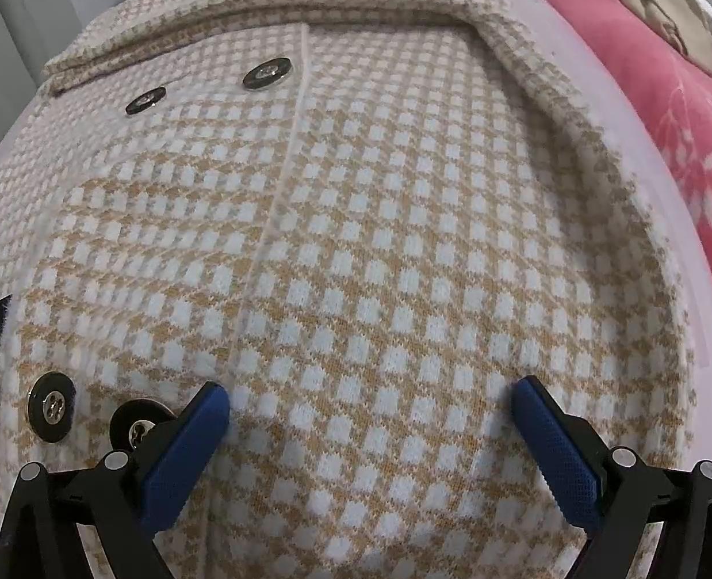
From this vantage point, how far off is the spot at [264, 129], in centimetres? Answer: approximately 13.9 cm
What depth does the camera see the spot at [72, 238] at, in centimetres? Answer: approximately 10.5 cm
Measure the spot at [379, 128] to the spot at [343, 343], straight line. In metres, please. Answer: approximately 0.096 m
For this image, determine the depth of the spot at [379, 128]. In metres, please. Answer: approximately 0.145 m
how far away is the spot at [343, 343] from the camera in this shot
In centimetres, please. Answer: approximately 11.0 cm
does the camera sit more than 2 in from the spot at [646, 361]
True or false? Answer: true
